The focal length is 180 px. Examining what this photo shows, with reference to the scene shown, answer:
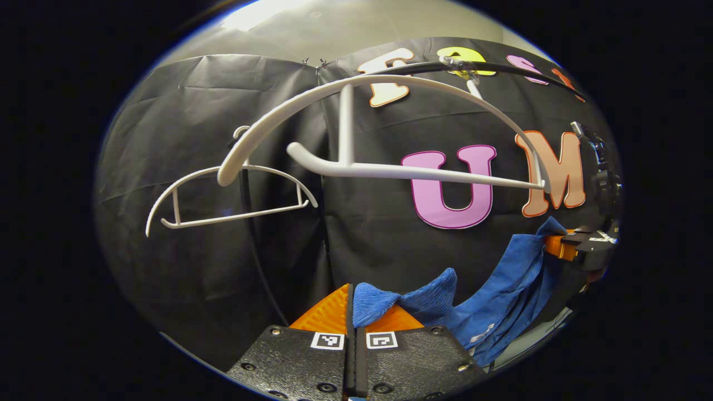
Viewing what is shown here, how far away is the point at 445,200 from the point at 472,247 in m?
0.184

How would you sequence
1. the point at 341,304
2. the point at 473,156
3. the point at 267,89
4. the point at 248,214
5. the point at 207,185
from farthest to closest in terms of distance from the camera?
the point at 267,89, the point at 473,156, the point at 207,185, the point at 248,214, the point at 341,304

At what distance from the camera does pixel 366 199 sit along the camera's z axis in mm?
613

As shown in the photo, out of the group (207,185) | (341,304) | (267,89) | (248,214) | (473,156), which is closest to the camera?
(341,304)

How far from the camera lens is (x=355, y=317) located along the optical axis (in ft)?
0.260

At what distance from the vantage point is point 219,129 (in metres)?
0.373

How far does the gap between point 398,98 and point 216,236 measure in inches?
30.24

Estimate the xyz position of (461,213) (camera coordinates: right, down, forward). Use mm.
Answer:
(308, 35, 456)

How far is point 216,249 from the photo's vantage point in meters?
0.330

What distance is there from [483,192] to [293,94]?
86.3 centimetres

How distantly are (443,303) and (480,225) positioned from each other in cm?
42.4

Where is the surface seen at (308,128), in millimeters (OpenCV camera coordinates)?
(-198, -353, 669)

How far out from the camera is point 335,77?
2.380 feet

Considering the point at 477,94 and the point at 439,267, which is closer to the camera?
the point at 477,94

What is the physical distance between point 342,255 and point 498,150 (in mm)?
671

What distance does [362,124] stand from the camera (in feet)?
2.132

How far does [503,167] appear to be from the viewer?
37.4cm

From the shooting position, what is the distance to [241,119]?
17.17 inches

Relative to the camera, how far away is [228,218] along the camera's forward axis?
21.8 cm

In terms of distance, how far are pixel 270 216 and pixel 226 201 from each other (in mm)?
145

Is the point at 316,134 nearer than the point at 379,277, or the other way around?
the point at 379,277

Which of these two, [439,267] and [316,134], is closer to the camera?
[439,267]

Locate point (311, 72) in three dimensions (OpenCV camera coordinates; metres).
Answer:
(-0.263, -0.882, 0.758)
